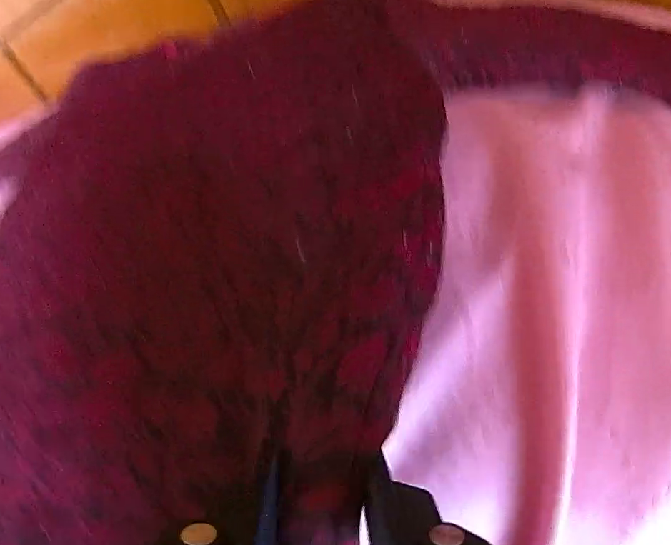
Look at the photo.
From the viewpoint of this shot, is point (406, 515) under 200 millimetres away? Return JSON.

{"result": true}

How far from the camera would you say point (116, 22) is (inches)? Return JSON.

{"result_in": 19.8}

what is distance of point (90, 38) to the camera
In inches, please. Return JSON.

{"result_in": 20.4}

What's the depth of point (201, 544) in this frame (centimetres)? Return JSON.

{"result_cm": 6.4}

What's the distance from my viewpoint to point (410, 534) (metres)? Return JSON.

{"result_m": 0.071}

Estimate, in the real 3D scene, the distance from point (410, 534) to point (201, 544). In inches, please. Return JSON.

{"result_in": 1.5}

